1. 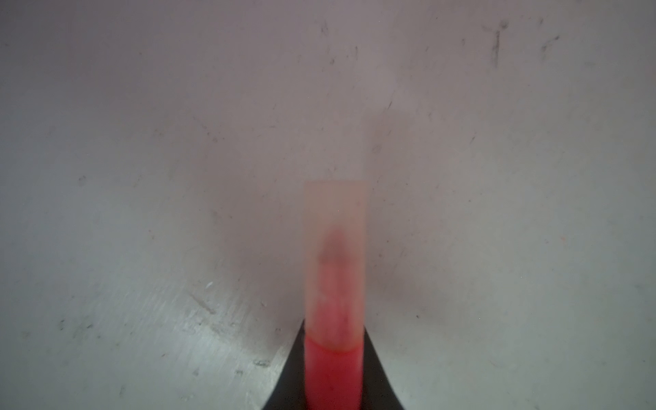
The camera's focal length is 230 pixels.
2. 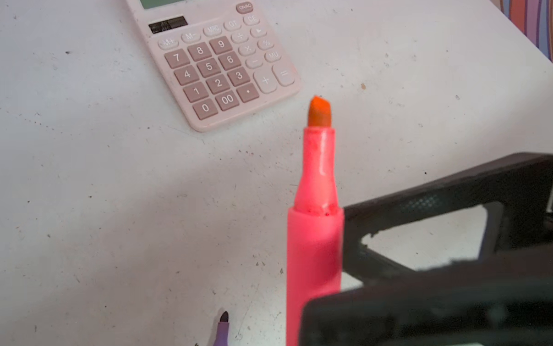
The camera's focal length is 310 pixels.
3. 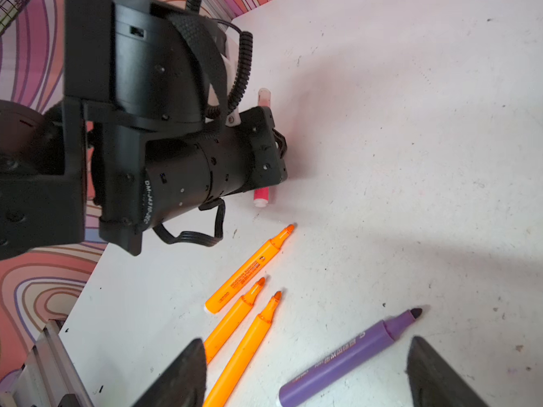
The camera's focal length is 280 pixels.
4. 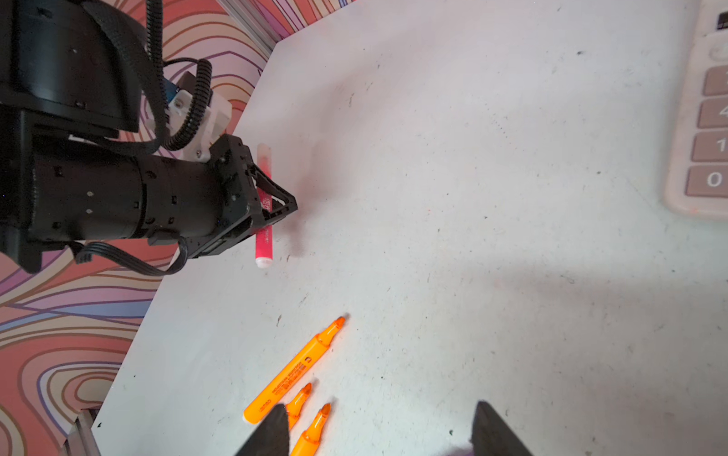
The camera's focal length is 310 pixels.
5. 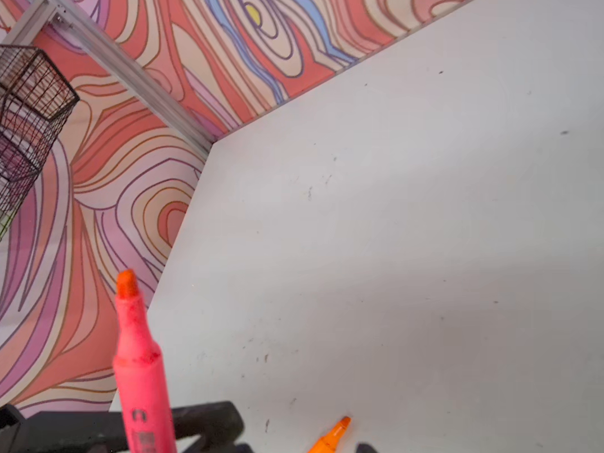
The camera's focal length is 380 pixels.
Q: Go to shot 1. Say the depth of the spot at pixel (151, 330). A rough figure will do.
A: about 10 centimeters
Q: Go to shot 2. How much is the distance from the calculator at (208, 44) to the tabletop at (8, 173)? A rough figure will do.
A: about 19 centimeters
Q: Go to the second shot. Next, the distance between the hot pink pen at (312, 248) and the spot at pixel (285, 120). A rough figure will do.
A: about 25 centimeters
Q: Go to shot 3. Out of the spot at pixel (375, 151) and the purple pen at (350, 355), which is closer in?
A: the purple pen at (350, 355)
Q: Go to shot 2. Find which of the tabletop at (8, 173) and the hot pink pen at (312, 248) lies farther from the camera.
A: the tabletop
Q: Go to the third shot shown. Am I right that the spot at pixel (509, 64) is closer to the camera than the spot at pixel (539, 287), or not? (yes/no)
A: no
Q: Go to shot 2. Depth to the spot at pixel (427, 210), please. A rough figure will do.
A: about 10 centimeters
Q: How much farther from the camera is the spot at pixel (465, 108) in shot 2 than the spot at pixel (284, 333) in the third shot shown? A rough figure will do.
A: 12 centimeters
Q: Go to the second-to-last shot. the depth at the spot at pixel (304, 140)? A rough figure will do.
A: about 42 centimeters
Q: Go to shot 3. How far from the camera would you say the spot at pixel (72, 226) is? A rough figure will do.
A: about 15 centimeters
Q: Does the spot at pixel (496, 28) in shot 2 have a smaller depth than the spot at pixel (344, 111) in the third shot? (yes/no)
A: no
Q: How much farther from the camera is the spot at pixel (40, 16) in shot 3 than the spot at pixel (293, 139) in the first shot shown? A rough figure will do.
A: 39 centimeters
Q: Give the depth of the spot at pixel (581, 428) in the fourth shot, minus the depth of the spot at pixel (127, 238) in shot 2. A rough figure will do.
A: -10 centimeters
